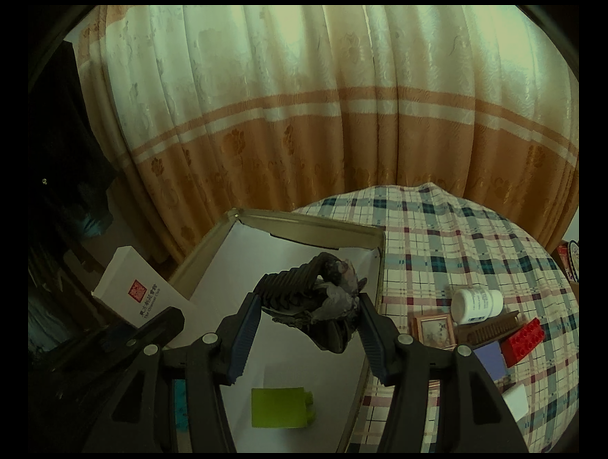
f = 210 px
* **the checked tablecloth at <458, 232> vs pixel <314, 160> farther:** Pixel <314, 160>
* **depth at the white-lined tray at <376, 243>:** 0.22 meters
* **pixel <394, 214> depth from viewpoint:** 0.29 meters
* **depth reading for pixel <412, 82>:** 0.30 meters
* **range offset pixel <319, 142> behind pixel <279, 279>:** 0.39 meters
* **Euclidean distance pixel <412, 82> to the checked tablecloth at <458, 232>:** 0.33 meters
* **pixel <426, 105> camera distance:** 0.33 meters
